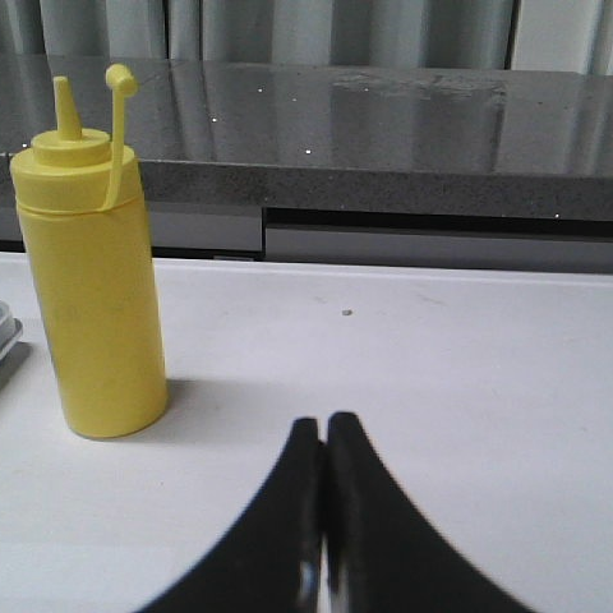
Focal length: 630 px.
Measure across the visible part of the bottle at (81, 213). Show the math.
Actual span ~ 19.6 cm
Edge pixels: (69, 84), (104, 437)
Span in the image = sqrt((104 - 69)**2 + (437 - 84)**2) = 355 px
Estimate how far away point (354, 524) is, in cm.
7.8
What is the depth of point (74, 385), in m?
0.351
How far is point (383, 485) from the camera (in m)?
0.087
